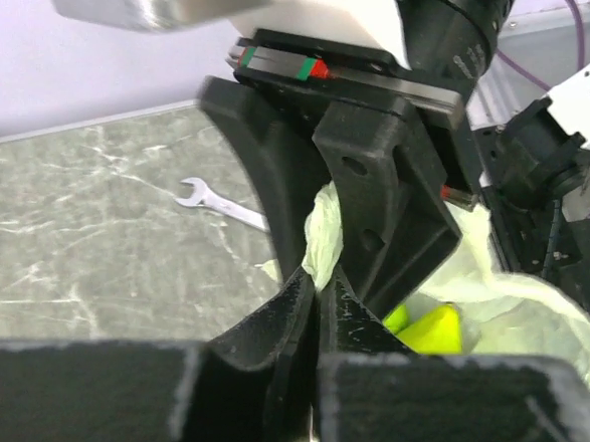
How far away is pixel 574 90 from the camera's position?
14.32 inches

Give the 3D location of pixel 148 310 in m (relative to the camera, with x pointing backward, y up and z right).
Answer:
(-0.530, -0.106, -0.171)

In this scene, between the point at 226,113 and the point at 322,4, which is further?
the point at 226,113

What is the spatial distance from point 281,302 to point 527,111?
0.391 m

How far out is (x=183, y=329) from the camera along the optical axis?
51.4 centimetres

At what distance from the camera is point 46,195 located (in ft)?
2.035

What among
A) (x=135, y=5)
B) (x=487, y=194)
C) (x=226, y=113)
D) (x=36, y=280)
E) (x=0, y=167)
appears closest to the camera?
(x=135, y=5)

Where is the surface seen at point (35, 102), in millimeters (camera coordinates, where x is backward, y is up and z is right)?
(-669, 172, -375)

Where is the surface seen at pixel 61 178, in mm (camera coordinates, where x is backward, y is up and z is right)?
(-629, 59, -318)

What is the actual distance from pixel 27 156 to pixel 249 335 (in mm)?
687

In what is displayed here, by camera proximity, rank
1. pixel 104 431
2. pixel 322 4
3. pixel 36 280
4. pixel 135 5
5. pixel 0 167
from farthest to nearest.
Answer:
1. pixel 0 167
2. pixel 36 280
3. pixel 322 4
4. pixel 135 5
5. pixel 104 431

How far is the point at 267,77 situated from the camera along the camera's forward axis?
0.414 feet

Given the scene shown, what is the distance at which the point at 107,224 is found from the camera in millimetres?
587

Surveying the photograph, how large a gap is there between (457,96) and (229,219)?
1.551 ft

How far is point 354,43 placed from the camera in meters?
0.113

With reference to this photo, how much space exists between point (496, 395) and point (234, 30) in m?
0.629

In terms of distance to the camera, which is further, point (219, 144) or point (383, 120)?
point (219, 144)

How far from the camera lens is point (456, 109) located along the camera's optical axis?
0.109m

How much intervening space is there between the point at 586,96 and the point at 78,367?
440mm

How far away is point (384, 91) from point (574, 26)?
2.238 feet

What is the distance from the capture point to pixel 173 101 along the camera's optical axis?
696mm

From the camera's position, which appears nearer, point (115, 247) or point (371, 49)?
point (371, 49)

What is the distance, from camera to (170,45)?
1.985 feet
